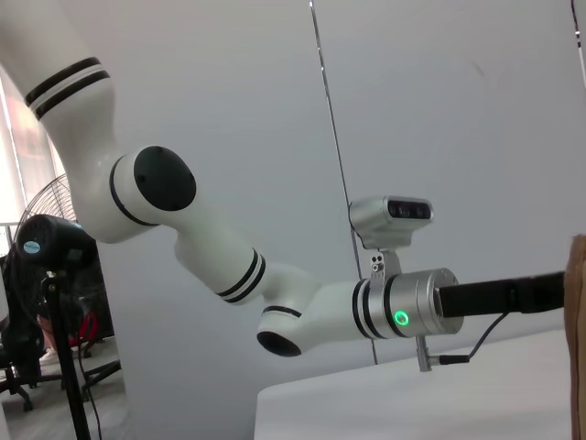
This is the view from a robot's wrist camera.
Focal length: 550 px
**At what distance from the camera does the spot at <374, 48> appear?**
85.9 cm

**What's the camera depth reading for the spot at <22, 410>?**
314.3 cm

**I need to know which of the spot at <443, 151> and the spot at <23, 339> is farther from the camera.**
the spot at <23, 339>

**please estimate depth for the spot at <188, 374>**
87.1 cm

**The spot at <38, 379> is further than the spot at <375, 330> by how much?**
290.1 cm

